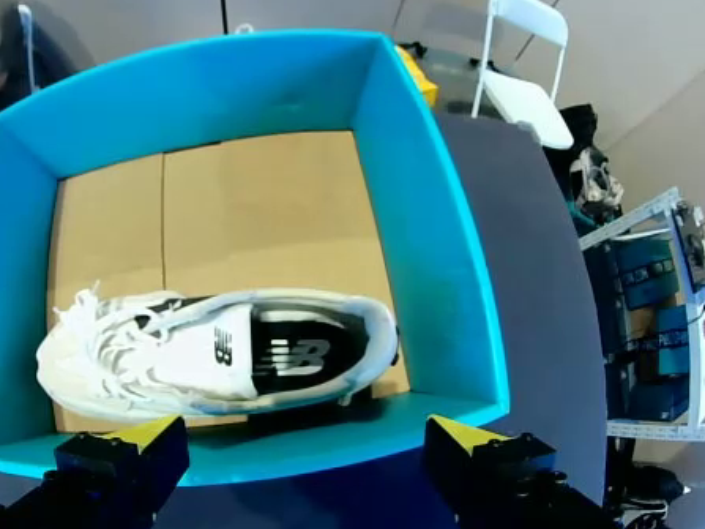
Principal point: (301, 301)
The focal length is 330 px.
Give three numbers, x, y, z, in cm: the position of the shoe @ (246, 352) relative to the camera, with axes x right, y down, z forward. -> (-3.2, 2.9, 17.6)
Please provide the camera-relative position of the white tongue as an (x, y, z) triple in cm, using the convention x right, y down, z forward. -> (-5.7, 3.3, 18.1)
Estimate the offset from the camera to the black insole in cm, expressed along x right, y down, z forward. -> (-0.8, 4.0, 24.4)
Give three numbers, x, y, z, in cm: the position of the shoebox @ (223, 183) relative to the camera, with axes x right, y down, z forward. -> (-8.4, -11.7, 31.3)
